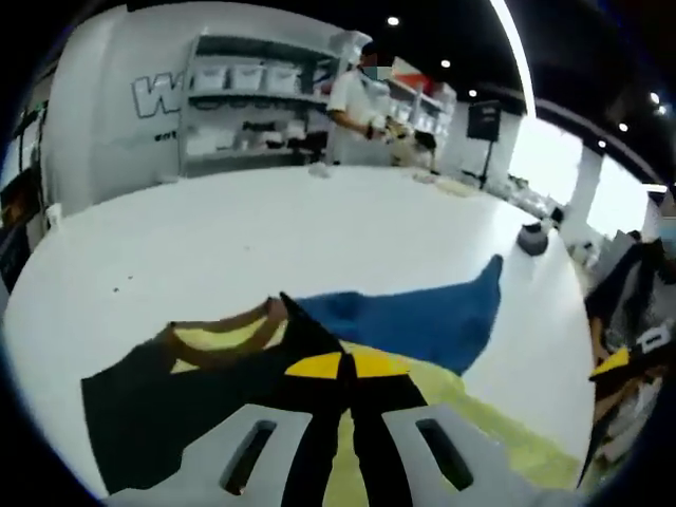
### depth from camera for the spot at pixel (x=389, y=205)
Roughly 0.634 m from the viewpoint.

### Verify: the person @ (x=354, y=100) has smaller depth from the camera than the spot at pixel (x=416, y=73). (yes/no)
yes

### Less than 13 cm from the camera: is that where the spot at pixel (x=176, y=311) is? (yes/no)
no

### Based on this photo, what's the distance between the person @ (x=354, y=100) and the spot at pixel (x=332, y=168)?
I'd say 0.568 m.

